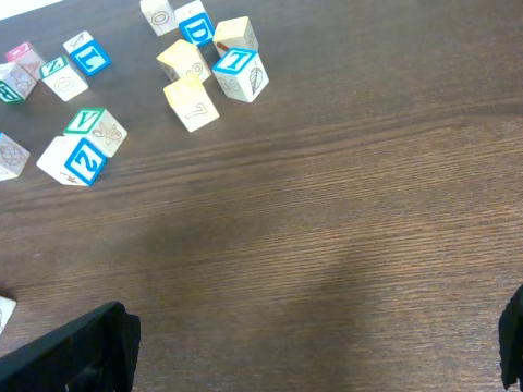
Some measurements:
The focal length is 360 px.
Suppose the block @ (240,71) and the blue-faced cube @ (82,47) swapped spots. In the image, which side of the block @ (240,71) would the blue-faced cube @ (82,47) then be on: left or right?
Options: left | right
Answer: right
On a centred gripper, which side is a bumper pad against the blue-faced cube @ (82,47) least needed, left or right?
Options: right | left
Answer: right
